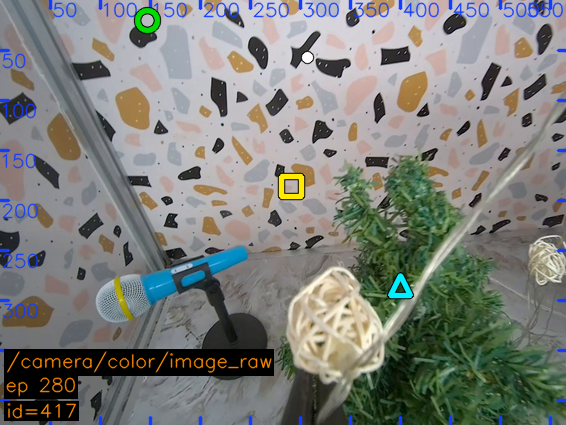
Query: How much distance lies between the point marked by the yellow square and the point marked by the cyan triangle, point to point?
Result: Estimated: 465mm.
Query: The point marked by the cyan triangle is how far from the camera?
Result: It's 157mm away.
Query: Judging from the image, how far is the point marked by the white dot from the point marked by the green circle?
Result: Approximately 248mm.
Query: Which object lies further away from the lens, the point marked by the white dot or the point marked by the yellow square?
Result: My answer is the point marked by the yellow square.
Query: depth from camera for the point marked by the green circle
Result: The point marked by the green circle sits about 457mm away.
